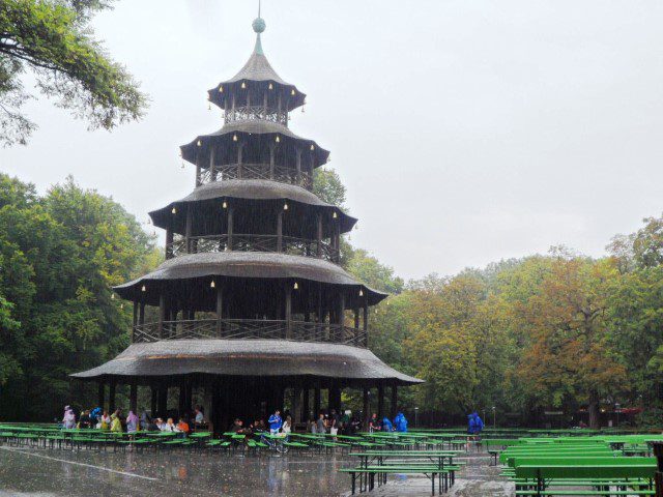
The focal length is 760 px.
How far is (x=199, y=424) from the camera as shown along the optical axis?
31.1m

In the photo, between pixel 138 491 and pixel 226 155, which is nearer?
pixel 138 491

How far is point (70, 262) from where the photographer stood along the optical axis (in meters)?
48.1

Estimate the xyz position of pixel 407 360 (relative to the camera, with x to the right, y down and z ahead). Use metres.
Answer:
(5.65, 8.33, 56.41)

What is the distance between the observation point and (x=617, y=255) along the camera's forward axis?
51.0 metres

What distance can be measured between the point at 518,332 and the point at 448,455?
126 feet

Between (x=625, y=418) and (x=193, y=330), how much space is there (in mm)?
43925

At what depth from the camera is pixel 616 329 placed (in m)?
44.8

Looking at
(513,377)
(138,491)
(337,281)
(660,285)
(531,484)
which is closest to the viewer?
(531,484)

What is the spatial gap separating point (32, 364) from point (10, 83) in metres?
36.3

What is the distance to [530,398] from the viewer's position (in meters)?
53.5

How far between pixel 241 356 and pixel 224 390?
17.3 ft

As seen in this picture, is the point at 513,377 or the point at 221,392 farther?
the point at 513,377

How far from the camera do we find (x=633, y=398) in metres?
48.6

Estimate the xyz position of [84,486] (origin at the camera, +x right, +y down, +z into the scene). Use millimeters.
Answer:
(-5227, 5030, 16094)

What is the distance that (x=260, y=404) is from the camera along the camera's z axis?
35.3 metres

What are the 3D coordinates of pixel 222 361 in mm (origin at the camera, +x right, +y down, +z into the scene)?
(-4259, 4420, 29641)

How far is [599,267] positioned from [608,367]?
28.6 feet

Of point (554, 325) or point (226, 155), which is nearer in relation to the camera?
point (226, 155)

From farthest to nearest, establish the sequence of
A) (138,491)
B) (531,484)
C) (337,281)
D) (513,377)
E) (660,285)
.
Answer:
1. (513,377)
2. (660,285)
3. (337,281)
4. (138,491)
5. (531,484)

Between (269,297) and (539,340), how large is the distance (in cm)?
1989

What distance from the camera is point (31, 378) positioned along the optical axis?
46.3 m

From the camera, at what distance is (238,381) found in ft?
109
